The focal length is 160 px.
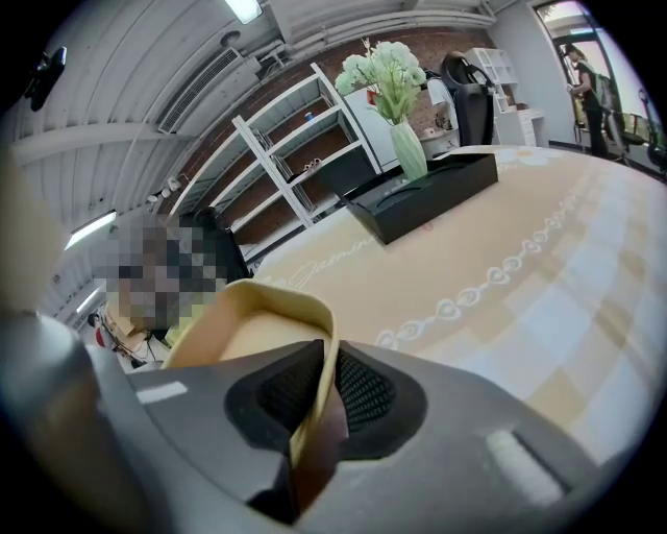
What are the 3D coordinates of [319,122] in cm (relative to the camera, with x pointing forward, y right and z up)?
(129.5, -10.5, 145.7)

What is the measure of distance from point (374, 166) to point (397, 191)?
155.6cm

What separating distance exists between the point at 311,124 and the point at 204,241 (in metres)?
1.486

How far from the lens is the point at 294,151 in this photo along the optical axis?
187.8 centimetres

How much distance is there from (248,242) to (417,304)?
2.912 metres

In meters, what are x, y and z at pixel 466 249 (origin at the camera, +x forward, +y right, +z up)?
(0.124, 0.132, 0.014)

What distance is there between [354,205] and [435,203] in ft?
0.458

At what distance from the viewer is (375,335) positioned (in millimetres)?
116

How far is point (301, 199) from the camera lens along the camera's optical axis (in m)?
2.104

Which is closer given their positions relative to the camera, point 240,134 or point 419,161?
point 419,161

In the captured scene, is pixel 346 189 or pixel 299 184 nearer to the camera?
pixel 346 189

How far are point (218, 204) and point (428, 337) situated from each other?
2.481m

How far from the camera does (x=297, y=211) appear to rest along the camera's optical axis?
5.666 feet

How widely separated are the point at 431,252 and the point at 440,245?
1.4cm

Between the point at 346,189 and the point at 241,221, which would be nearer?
the point at 346,189

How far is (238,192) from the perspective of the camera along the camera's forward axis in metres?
2.095

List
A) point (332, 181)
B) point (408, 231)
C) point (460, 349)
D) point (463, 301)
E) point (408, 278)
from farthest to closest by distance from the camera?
point (332, 181) → point (408, 231) → point (408, 278) → point (463, 301) → point (460, 349)

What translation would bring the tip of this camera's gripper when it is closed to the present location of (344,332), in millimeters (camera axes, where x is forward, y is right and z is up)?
(27, 20, -7)

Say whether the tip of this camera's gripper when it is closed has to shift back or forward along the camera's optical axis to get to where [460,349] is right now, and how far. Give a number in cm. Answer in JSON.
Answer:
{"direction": "back", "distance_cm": 3.3}

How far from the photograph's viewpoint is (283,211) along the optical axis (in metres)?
2.340

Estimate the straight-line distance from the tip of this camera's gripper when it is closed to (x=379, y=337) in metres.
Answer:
0.046

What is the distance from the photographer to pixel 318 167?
149.5 centimetres

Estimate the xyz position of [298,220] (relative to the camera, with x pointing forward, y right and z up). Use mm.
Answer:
(1931, -393, 556)

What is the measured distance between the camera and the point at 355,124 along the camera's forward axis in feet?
4.088

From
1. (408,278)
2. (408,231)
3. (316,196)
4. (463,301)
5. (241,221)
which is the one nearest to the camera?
(463,301)

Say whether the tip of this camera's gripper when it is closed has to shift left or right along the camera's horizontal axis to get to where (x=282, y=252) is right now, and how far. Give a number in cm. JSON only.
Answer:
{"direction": "left", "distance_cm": 12.6}

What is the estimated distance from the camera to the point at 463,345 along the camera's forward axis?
7.4 centimetres
